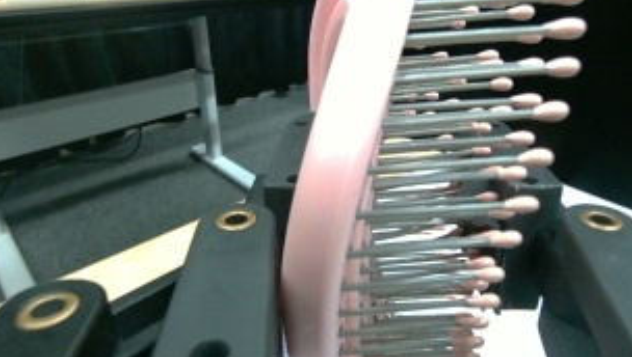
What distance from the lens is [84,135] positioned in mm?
1594

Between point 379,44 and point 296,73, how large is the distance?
2533 millimetres

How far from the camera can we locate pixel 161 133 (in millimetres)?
2189

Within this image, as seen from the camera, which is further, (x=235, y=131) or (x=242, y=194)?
(x=235, y=131)

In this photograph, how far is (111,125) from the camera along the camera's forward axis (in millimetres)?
1632

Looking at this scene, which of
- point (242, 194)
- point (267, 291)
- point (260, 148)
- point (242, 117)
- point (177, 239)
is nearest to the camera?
point (267, 291)

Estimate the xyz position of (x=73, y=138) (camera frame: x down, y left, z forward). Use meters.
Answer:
(-0.136, 0.794, 1.577)

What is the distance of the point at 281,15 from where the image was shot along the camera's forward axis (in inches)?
91.19

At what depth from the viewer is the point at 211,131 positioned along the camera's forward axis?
1.810 metres

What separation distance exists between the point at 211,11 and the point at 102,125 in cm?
74.2

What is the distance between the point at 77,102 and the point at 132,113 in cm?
17.4

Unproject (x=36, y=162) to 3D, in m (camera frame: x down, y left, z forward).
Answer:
(-0.062, 1.078, 1.868)

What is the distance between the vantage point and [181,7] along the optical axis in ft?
3.403

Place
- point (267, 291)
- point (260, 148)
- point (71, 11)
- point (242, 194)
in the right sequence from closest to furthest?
point (267, 291)
point (71, 11)
point (242, 194)
point (260, 148)

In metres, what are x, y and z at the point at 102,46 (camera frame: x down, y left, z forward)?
(-0.478, 0.763, 1.702)

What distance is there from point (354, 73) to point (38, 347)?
0.053 meters

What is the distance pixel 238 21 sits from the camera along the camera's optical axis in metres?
2.188

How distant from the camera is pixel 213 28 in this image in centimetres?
212.5

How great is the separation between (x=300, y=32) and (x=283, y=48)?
0.130 m

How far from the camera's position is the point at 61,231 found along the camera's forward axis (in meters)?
1.545

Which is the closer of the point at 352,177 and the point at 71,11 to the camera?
the point at 352,177

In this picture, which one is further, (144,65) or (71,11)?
(144,65)
